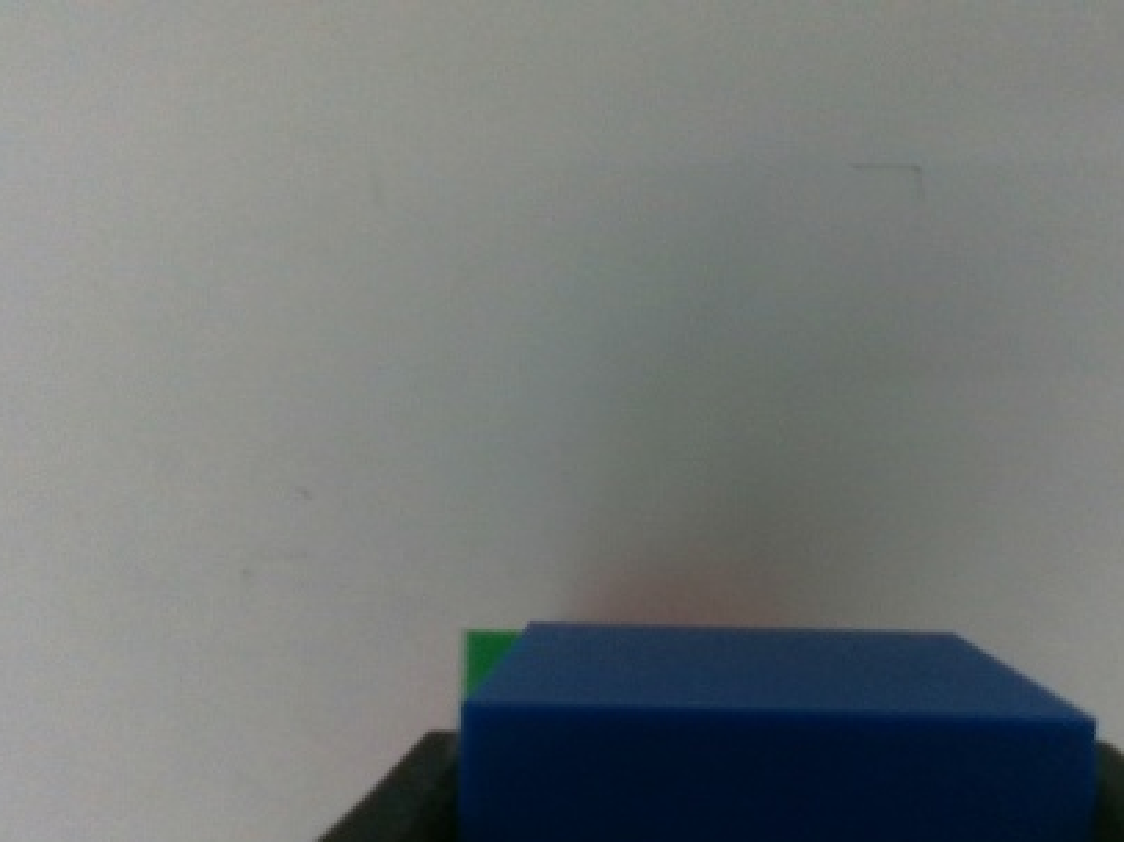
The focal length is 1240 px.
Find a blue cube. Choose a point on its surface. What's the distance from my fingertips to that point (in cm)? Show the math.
Where the fingertips would meet: pixel (746, 839), depth ≈ 11.9 cm
Blue cube: pixel (777, 810), depth ≈ 10.8 cm
Ahead = object depth - fingertip depth = 10.8 - 11.9 = -1.1 cm
Right of the fingertips ≈ 0.2 cm
Down from the fingertips ≈ -0.5 cm
Total distance = sqrt(ahead^2 + right^2 + down^2) = sqrt((-1.1)^2 + 0.2^2 + (-0.5)^2) = 1.2 cm
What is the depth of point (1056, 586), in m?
0.256
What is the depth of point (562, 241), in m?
0.263
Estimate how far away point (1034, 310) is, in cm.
26.5
